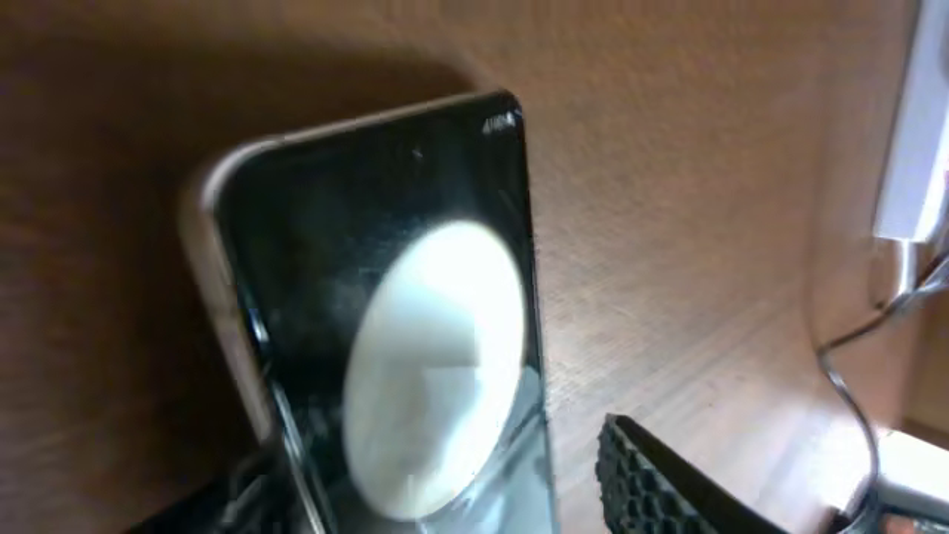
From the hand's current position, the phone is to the left.
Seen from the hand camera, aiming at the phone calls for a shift up.
